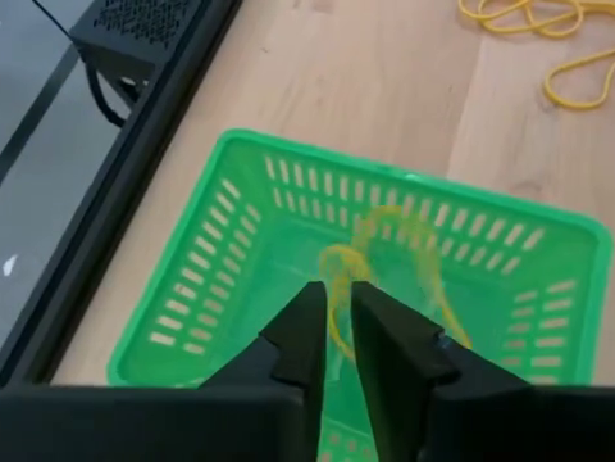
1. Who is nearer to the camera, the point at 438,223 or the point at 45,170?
The point at 438,223.
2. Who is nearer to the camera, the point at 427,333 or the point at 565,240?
The point at 427,333.
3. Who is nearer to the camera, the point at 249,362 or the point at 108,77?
The point at 249,362.
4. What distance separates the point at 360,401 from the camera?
18.1 centimetres.
